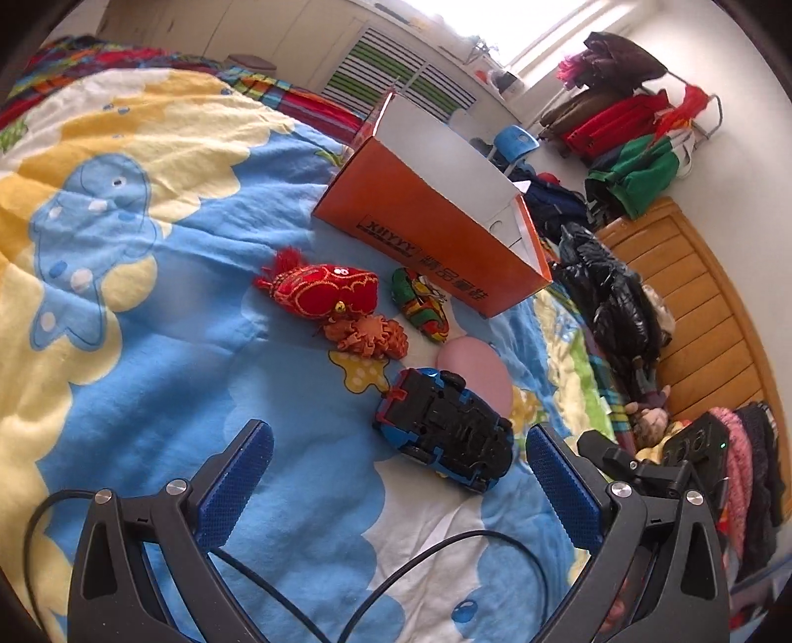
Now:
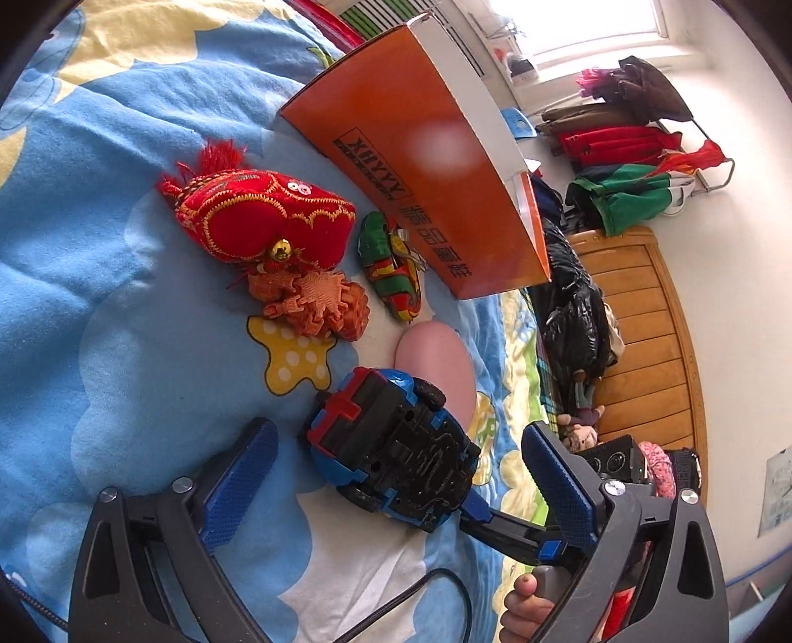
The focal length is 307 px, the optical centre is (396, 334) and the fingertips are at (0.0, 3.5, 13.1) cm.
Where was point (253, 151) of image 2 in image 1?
[306, 249]
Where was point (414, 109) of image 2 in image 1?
[400, 193]
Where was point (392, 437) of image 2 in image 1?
[431, 409]
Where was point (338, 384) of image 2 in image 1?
[392, 383]
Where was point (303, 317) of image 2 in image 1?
[362, 345]
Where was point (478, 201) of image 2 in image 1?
[468, 242]
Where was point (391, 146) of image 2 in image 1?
[395, 221]
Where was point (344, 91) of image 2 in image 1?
[350, 193]
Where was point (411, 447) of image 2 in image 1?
[447, 416]
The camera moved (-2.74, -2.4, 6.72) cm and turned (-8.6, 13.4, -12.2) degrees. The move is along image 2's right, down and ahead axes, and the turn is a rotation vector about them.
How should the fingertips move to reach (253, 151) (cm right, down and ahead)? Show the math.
Match in image 1: (306, 249)
Lens distortion: too large to triangulate
Estimated depth ≈ 11.3 cm
Right of the camera ≈ -6.7 cm
Down from the camera ≈ -8.6 cm
From the fingertips = (right, down, depth) - fingertips = (-6.7, -8.6, 11.3) - (0.0, 3.5, 13.1) = (-6.7, -12.1, -1.8) cm
Would the fingertips close on that exact spot? no
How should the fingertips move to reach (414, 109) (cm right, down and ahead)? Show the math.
Match in image 1: (400, 193)
Lens distortion: large, but it mostly cancels out here
Corrected for the turn = (400, 193) rotated by (8.6, -13.4, 12.2) degrees = (363, 127)
Shift in x = 363 - 414 = -51 px
Pixels from centre = 363 - 396 = -33 px
Depth = (focal length × move right - pixels from centre × move ahead) / shift = (307 × (-2.74) - (-33) × 6.72) / (-51) = (-841.18 - (-221.76)) / (-51) = -619.42 / (-51) = 12.1 cm
Right of the camera ≈ 0.9 cm
Down from the camera ≈ -11.1 cm
From the fingertips = (right, down, depth) - fingertips = (0.9, -11.1, 12.1) - (0.0, 3.5, 13.1) = (0.9, -14.6, -1.0) cm
Would the fingertips close on that exact spot? no
